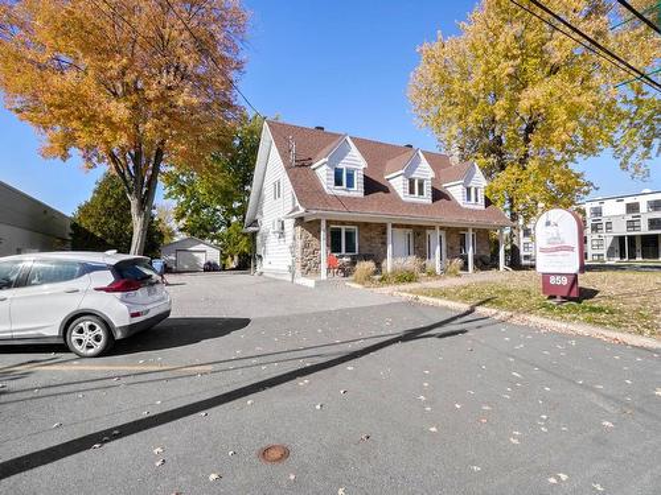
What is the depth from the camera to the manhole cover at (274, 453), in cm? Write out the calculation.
Edges: (260, 456), (289, 450)
True size across the view ≈ 26.2 cm
Size in pixels = √((289 - 260)² + (456 - 450)²) = 30 px
Focal length ≈ 370 px
Depth = focal length · true size / size in pixels = 370 · 26.2 / 30 = 323.1 cm
